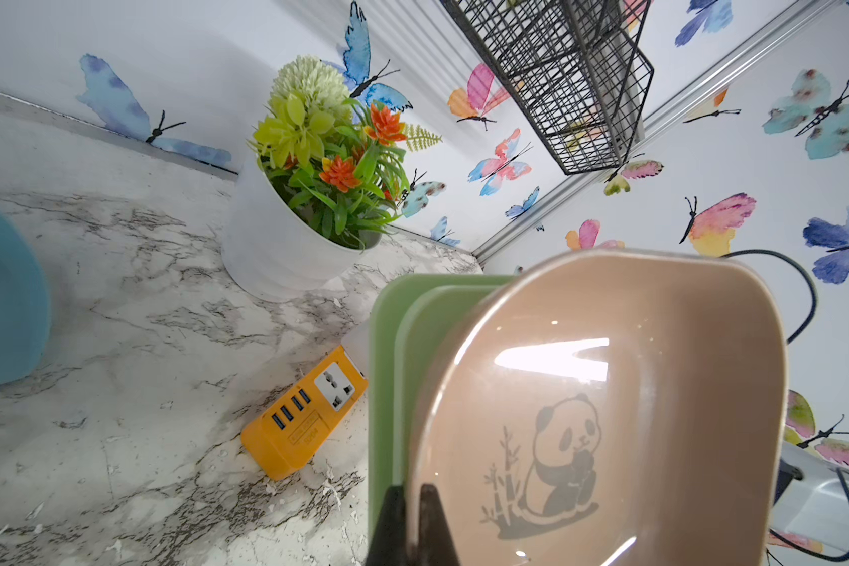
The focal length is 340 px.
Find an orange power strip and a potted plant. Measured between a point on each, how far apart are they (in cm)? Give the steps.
Orange power strip: pixel (304, 420), depth ≈ 27.4 cm
Potted plant: pixel (318, 172), depth ≈ 25.1 cm
Gap in the image plane ≈ 18.1 cm
Depth gap = 27.4 − 25.1 = 2.3 cm
Straight-line distance = √(gap in the image plane² + depth gap²) = √(18.1² + 2.3²) = 18.2 cm
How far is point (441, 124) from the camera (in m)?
0.48
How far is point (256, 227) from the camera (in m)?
0.26
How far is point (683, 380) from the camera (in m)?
0.14
